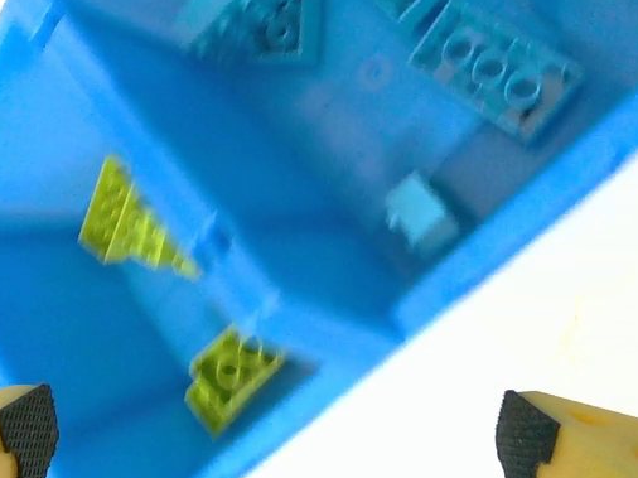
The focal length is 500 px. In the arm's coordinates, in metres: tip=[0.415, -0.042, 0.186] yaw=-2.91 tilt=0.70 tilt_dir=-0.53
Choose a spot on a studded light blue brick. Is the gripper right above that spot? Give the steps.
Studded light blue brick: at (512, 77)
Going straight down, the gripper lands at: (429, 320)
Error right in the picture ≈ 0.025 m
Error up in the picture ≈ 0.099 m
Picture right, in the arm's axes = (cos(yaw), sin(yaw)) = (cos(-2.91), sin(-2.91)) = (-0.973, -0.230)
Picture up, in the arm's axes = (-sin(yaw), cos(yaw)) = (0.230, -0.973)
Move = error right × picture right + error up × picture up = 0.025 × (-0.973, -0.230) + 0.099 × (0.230, -0.973) = (-0.002, -0.102) m
Goal = tip + move = (0.415, -0.042) + (-0.002, -0.102) = (0.413, -0.144) m
Length of the move = √((-0.002)² + (-0.102)²) = 0.102 m
Lined up (within 0.02 m)? 0.102 ≥ 0.02, so no
